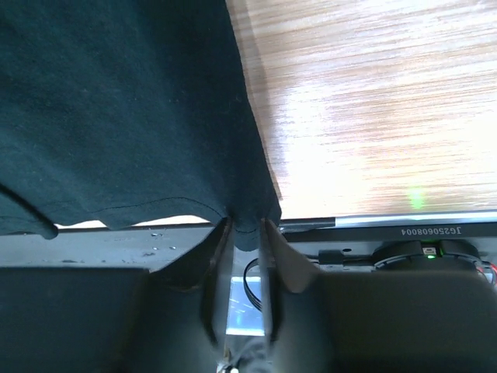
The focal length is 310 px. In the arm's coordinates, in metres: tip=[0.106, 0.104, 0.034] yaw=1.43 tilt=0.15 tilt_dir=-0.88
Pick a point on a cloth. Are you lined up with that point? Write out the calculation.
Cloth: at (128, 128)
Spot straight below the gripper: (245, 208)
Gap right in the picture ≈ -0.051 m
Gap up in the picture ≈ 0.041 m
Picture right, in the arm's axes = (cos(yaw), sin(yaw)) = (cos(1.43), sin(1.43)) = (0.140, 0.990)
Picture up, in the arm's axes = (-sin(yaw), cos(yaw)) = (-0.990, 0.140)
Move = gap right × picture right + gap up × picture up = -0.051 × (0.140, 0.990) + 0.041 × (-0.990, 0.140) = (-0.048, -0.045) m
New position = tip + move = (0.106, 0.104) + (-0.048, -0.045) = (0.058, 0.059) m
Length of the move = √((-0.048)² + (-0.045)²) = 0.066 m
Lined up (within 0.02 m)? 0.066 ≥ 0.02, so no
